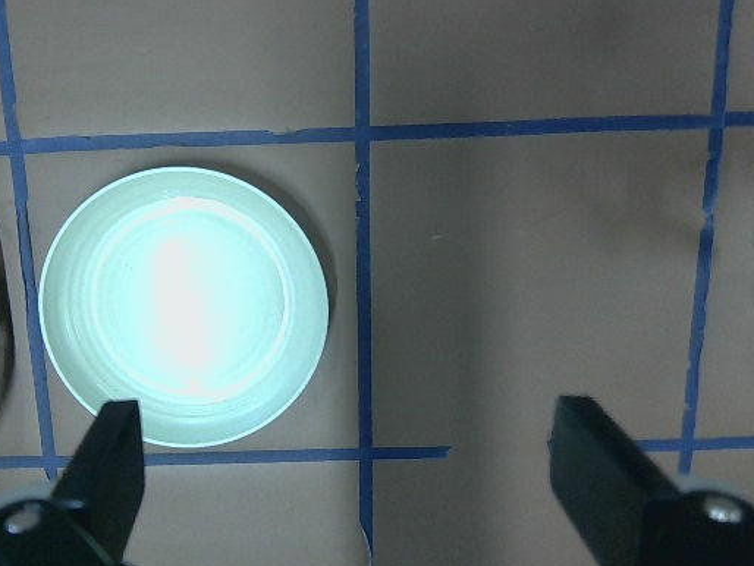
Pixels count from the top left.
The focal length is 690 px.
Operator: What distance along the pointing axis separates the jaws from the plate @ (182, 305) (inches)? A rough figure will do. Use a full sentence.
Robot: The forward distance from the fingertips along the approach axis to the plate @ (182, 305) is 12 in.
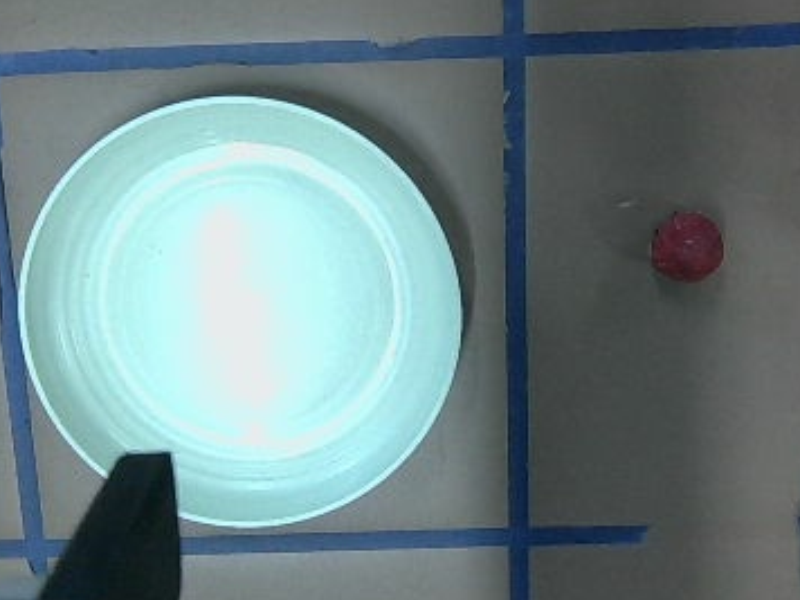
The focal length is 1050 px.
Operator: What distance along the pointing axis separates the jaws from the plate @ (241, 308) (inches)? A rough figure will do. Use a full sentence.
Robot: The forward distance from the fingertips along the approach axis to the plate @ (241, 308) is 12 in.
